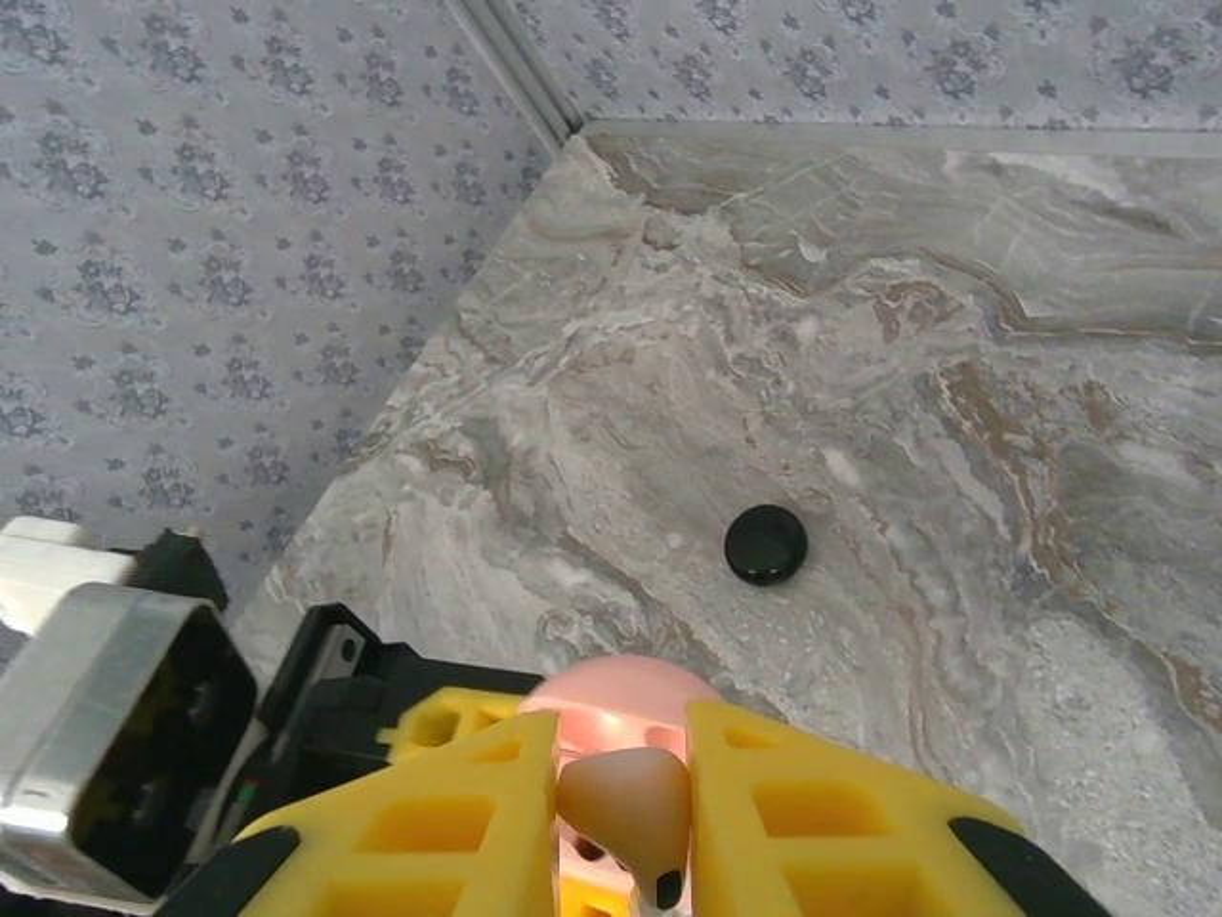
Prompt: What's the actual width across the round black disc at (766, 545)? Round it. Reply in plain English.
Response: Around 2 inches, I'd say.

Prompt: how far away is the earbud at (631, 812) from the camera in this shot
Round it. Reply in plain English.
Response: The earbud at (631, 812) sits about 3 inches away.

